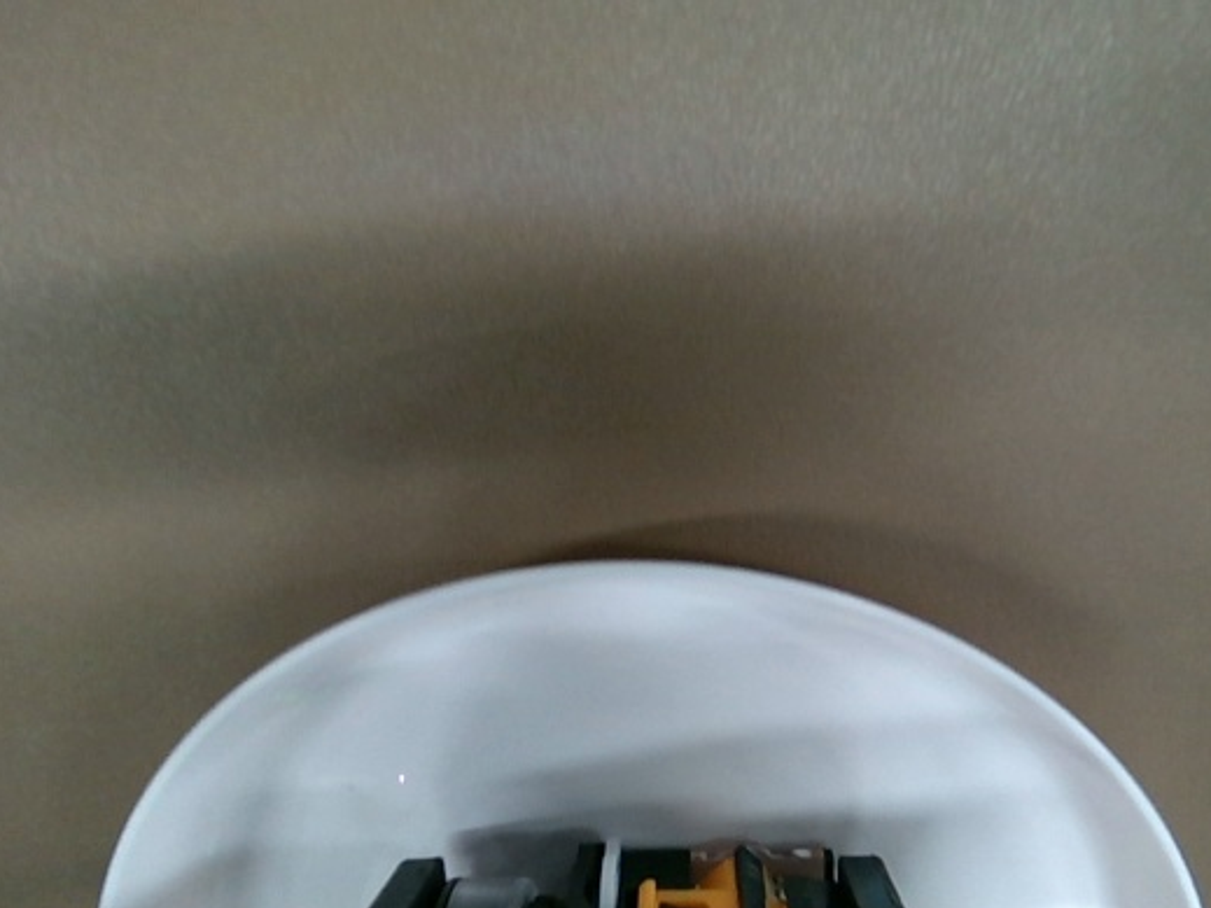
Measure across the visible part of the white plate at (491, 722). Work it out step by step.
Physical size ≈ 14.9 cm
Edges: (140, 803), (1136, 787)
Apparent size = √((1136 − 140)² + (803 − 787)²) = 996 px
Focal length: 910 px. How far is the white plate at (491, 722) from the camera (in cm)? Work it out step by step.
Distance from the camera = focal length × physical size / apparent size = 910 × 14.9 / 996 = 13.6 cm
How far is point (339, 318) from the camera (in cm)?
12.8
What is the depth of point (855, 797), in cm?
14.7
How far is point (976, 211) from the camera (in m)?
0.121
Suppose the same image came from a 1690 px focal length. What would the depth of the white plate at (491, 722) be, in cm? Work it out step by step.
Distance from the camera = focal length × physical size / apparent size = 1690 × 14.9 / 996 = 25.3 cm
